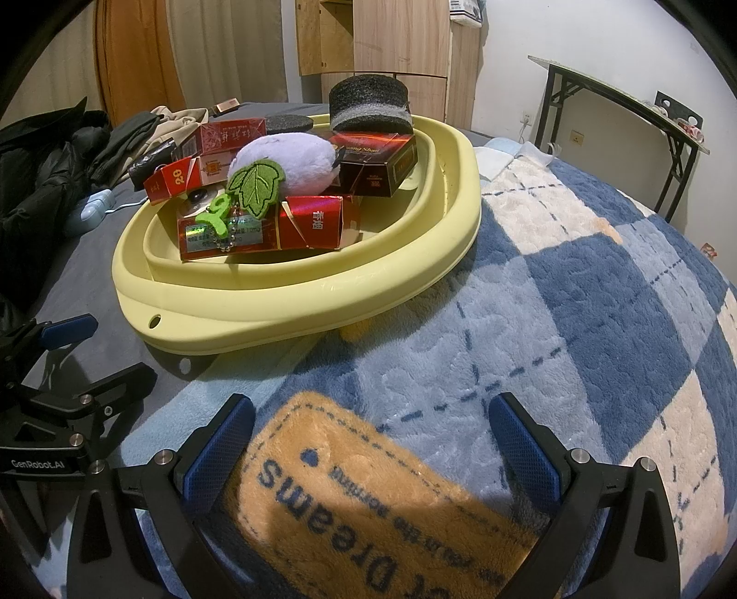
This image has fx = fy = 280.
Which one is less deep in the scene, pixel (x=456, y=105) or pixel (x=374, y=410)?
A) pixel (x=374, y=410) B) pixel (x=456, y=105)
A
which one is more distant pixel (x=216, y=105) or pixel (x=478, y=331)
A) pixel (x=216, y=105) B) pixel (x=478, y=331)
A
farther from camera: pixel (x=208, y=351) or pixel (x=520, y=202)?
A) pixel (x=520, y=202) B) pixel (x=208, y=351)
A
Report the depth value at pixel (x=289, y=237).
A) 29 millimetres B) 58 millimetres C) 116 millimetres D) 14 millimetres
C
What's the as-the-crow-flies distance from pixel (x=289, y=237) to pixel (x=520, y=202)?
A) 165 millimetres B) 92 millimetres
A
